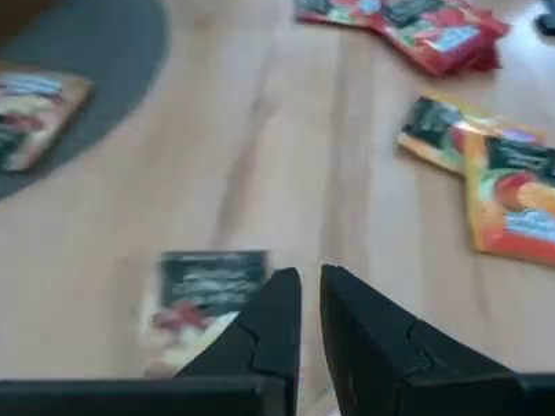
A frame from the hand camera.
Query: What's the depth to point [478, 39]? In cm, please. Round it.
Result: Roughly 30 centimeters from the viewpoint.
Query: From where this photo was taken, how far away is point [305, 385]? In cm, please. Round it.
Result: 17 centimeters or so.
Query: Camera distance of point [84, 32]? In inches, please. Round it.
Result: 11 inches from the camera.
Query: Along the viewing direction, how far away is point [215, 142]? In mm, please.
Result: Around 235 millimeters.
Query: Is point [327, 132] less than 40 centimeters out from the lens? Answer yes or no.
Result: yes
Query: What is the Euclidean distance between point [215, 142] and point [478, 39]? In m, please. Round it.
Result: roughly 0.20 meters
